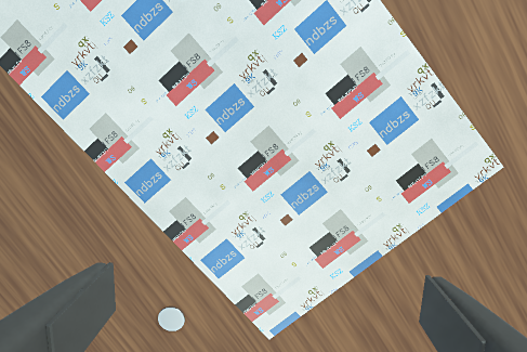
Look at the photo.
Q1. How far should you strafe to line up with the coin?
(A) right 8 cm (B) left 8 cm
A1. (B) left 8 cm

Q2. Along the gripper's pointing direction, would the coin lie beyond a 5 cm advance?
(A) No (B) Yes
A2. (B) Yes

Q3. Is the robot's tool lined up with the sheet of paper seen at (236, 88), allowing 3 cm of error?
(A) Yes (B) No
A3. (B) No

